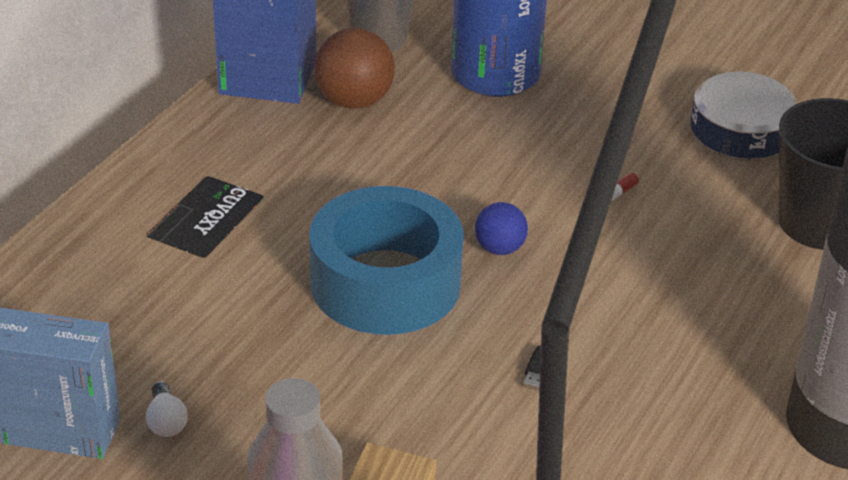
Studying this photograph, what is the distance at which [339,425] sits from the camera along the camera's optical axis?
1119mm

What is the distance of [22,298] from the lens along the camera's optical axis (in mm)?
1208

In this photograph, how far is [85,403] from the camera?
1.06 meters

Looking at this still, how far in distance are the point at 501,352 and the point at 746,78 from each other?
1.207 feet

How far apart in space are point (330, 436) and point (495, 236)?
1.085 ft

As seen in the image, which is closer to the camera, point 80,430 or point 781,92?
point 80,430

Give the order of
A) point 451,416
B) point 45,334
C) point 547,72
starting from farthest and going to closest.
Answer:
point 547,72, point 451,416, point 45,334

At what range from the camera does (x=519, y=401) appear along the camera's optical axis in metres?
1.14

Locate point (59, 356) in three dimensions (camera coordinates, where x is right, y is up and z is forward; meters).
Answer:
(-0.226, -0.072, 1.035)

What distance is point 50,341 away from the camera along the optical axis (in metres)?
1.04

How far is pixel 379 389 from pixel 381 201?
0.15m

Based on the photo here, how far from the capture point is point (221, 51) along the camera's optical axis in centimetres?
138.2

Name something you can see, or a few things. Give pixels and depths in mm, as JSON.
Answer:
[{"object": "ball", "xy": [501, 228], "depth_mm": 1232}]

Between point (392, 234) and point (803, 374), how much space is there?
32.7 centimetres

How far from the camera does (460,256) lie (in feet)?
3.92

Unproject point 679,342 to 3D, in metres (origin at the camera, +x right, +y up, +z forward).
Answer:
(0.182, -0.073, 1.190)

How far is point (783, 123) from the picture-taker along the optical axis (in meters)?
1.25

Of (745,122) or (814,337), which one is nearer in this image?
(814,337)
